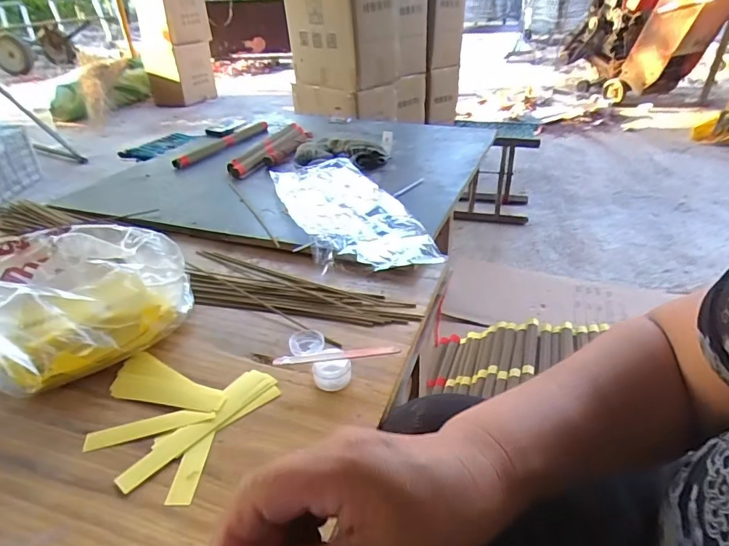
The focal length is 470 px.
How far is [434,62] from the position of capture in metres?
2.122

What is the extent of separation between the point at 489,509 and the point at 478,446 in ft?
0.093

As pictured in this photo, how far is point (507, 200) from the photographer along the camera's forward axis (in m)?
1.777

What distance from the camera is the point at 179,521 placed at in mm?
345

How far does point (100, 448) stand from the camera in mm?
403

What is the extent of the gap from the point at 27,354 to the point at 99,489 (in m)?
0.166

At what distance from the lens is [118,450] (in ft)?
1.314

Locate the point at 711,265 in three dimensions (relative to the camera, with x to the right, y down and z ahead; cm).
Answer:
(102.0, -2.2, 138.1)

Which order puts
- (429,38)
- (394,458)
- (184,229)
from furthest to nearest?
(429,38) > (184,229) > (394,458)

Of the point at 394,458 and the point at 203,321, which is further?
the point at 203,321

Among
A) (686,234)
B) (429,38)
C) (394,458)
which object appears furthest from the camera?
(429,38)

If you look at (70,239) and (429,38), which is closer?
(70,239)

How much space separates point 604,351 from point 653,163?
2232 millimetres

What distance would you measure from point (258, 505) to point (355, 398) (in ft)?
0.896

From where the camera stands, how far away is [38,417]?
0.436m

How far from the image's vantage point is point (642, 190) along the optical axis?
73.50 inches

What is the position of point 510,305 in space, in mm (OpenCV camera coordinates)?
(385, 85, 1234)

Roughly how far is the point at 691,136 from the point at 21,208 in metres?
2.688

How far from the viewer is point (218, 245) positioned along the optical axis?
0.706m

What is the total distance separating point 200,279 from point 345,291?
0.630 ft

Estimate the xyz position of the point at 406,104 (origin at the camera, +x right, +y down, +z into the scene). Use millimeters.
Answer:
(185, -744, 2078)

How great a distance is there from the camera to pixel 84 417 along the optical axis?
1.425 feet
